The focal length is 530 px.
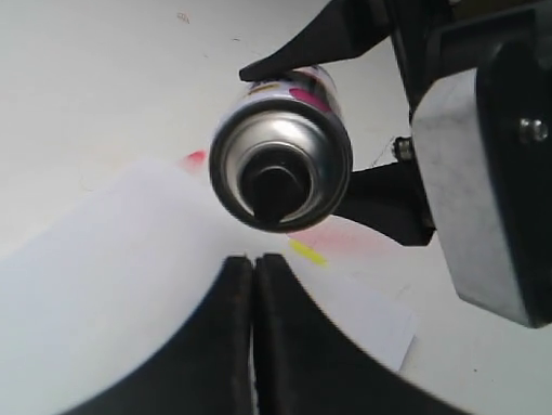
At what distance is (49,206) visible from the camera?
355 mm

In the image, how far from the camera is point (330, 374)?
7.2cm

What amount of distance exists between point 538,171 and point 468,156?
0.065 feet

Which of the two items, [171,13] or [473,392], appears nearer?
[473,392]

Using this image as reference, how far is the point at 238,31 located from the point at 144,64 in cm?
15.1

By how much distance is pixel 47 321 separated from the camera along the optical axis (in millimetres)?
298

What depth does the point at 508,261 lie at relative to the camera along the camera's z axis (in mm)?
139

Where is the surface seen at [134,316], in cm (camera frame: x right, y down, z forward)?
(-8.3, 6.4, 31.5)

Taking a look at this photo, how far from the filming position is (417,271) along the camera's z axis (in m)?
0.413

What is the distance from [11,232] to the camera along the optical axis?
33.1 centimetres

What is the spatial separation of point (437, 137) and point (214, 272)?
240 mm

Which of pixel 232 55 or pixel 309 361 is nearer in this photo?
pixel 309 361

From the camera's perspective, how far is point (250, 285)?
0.332ft

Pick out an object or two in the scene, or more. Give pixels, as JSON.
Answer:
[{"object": "spray can", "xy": [280, 170]}]

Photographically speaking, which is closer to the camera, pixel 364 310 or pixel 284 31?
pixel 364 310

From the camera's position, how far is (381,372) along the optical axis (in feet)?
0.243

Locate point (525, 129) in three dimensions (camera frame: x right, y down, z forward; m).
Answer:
(0.059, -0.019, 0.131)

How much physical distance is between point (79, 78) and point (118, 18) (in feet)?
0.429
